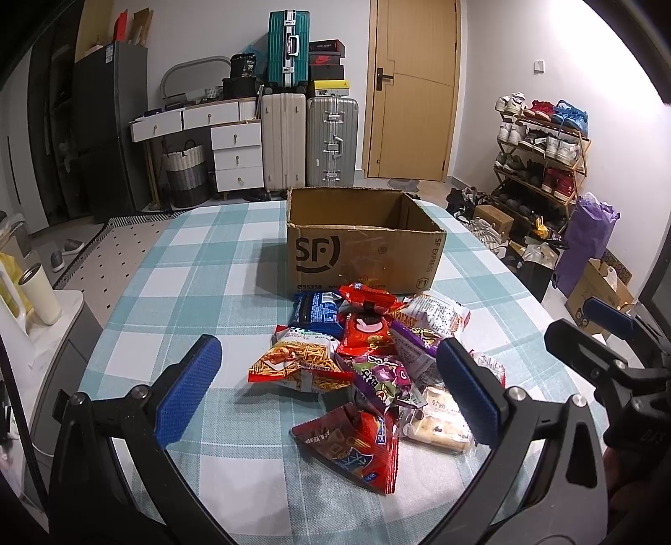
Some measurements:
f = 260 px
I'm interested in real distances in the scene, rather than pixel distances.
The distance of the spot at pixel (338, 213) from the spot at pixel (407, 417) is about 0.33 meters.
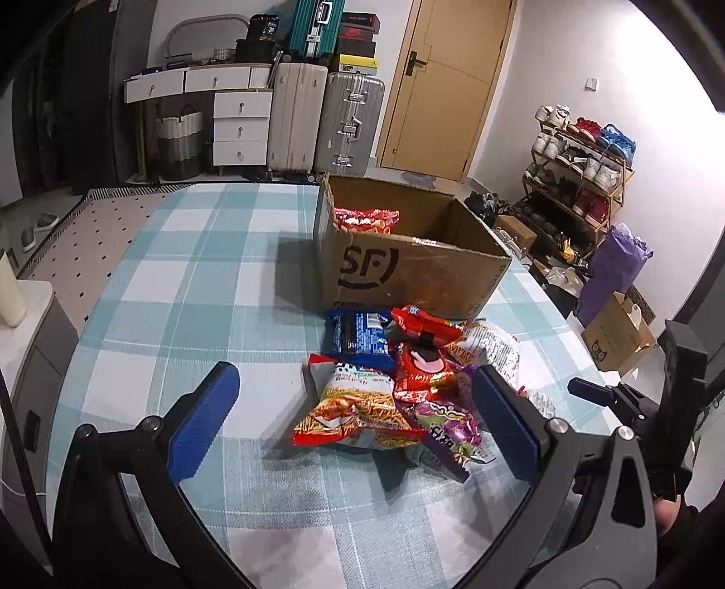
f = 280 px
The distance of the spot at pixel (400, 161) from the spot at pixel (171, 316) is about 2.35 meters.
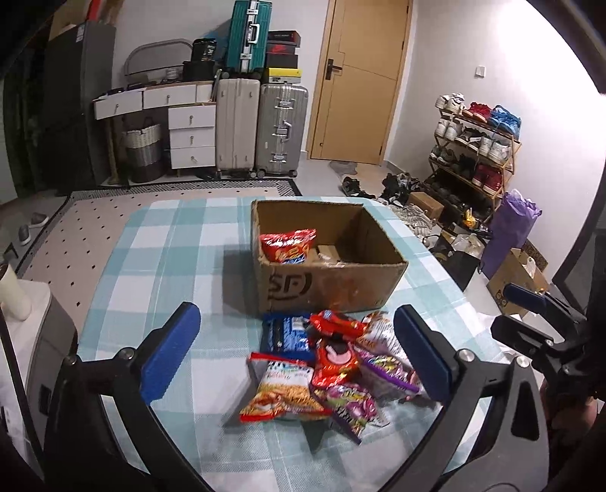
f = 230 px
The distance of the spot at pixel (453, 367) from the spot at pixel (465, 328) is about 0.39 meters.
